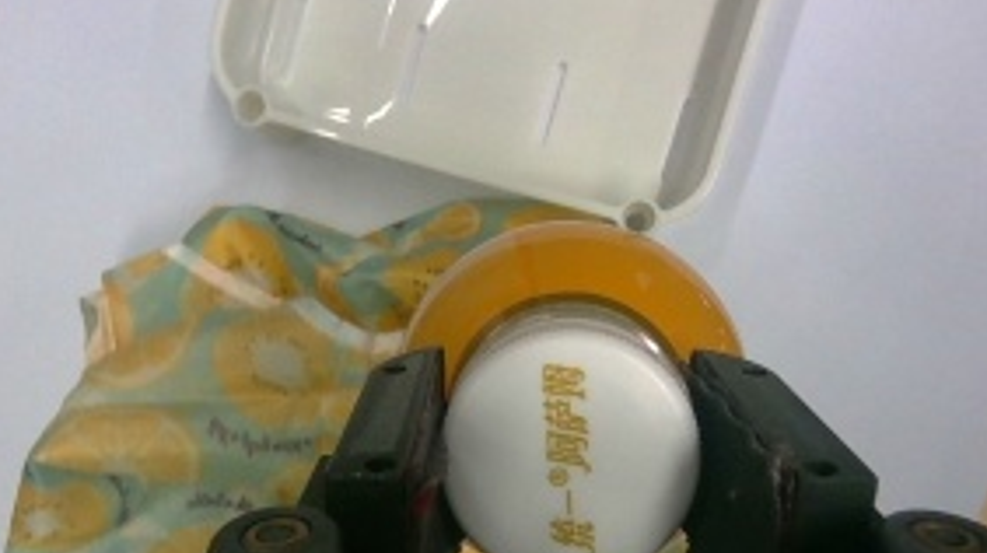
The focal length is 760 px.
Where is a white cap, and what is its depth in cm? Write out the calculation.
Location: (572, 432)
Opposite edges: (449, 442), (698, 442)
Apparent size = 698 - 449 = 249 px
Physical size ≈ 3.0 cm
Distance = focal length × physical size / apparent size = 760 × 3.0 / 249 = 9.2 cm
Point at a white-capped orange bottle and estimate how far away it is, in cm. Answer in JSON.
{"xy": [565, 316], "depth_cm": 9.6}
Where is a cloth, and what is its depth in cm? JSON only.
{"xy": [246, 320], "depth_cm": 26.8}
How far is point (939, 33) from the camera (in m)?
0.309
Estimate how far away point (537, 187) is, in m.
0.304
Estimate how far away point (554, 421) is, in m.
0.092
